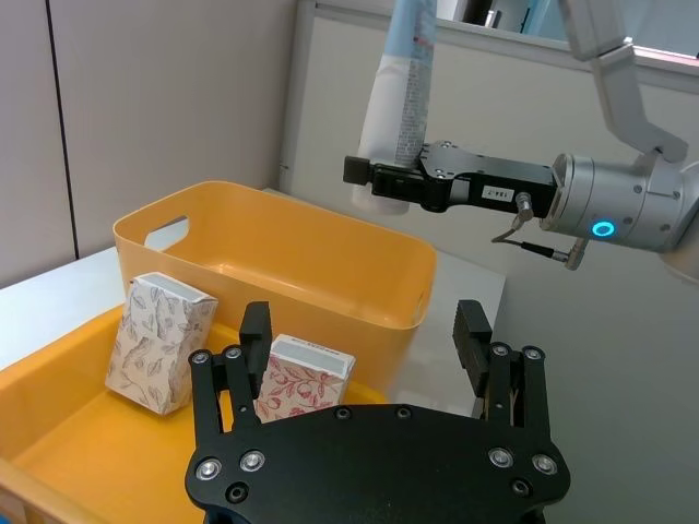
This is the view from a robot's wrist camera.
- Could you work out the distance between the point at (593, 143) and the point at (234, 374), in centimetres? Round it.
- About 61 cm apart.
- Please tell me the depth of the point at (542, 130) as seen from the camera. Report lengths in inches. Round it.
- The depth is 24 in.
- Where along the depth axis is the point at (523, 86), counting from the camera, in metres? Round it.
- That's 0.60 m.
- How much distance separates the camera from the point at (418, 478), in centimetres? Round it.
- About 11 cm from the camera.
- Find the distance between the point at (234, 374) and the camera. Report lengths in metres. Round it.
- The depth is 0.15 m.
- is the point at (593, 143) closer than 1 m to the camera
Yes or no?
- yes
